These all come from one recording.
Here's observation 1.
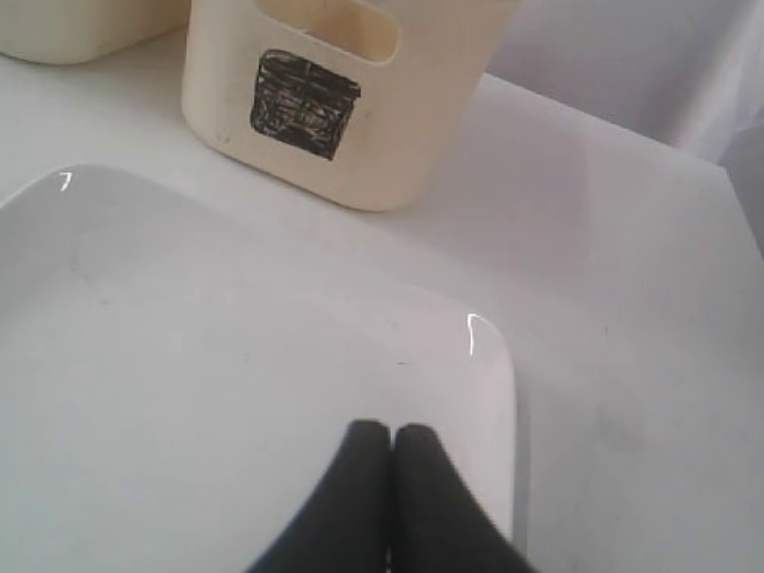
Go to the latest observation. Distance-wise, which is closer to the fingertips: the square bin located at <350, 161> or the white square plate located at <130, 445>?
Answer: The white square plate
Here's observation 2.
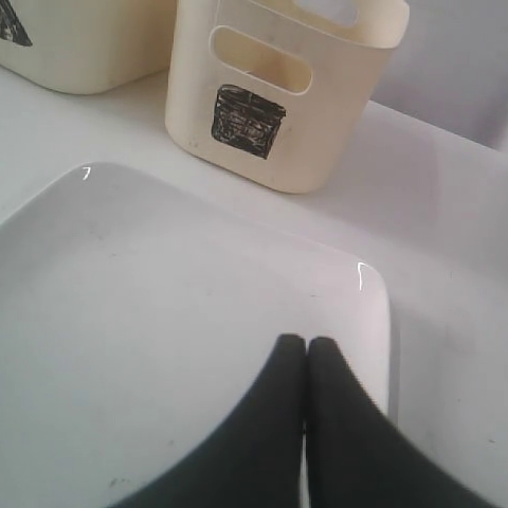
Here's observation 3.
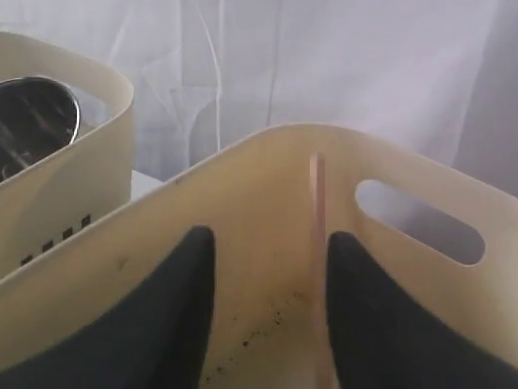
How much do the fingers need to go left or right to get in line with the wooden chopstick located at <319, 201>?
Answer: Right by 3.3 centimetres
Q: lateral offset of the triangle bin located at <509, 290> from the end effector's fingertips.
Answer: Right by 12.3 centimetres
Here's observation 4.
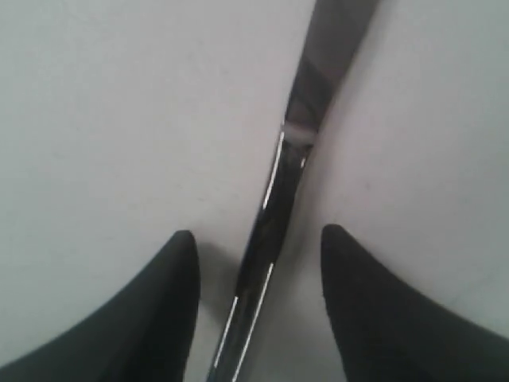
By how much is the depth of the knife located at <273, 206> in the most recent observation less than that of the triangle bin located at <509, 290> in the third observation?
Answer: 12.3 centimetres
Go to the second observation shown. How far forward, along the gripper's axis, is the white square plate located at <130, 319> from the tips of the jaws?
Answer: About 17.6 centimetres
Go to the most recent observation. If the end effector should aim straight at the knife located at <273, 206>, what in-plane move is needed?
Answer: Right by 0.7 centimetres and up by 1.8 centimetres
